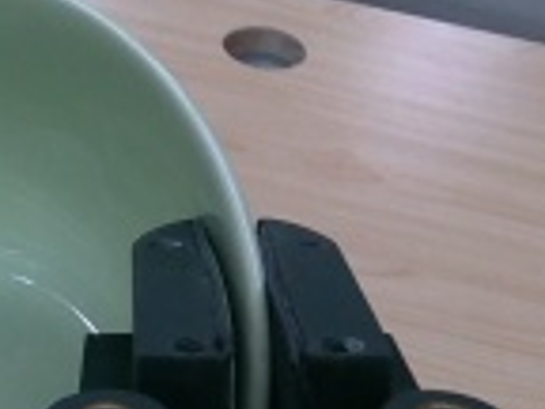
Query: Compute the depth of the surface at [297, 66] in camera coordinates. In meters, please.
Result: 0.486 meters
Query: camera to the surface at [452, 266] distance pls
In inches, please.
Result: 14.8 inches
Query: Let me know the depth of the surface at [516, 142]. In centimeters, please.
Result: 46.0 centimeters
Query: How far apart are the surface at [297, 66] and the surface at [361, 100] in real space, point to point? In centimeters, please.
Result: 4.4 centimeters
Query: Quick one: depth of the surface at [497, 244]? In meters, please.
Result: 0.393 meters
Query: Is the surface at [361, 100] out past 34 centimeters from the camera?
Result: Yes
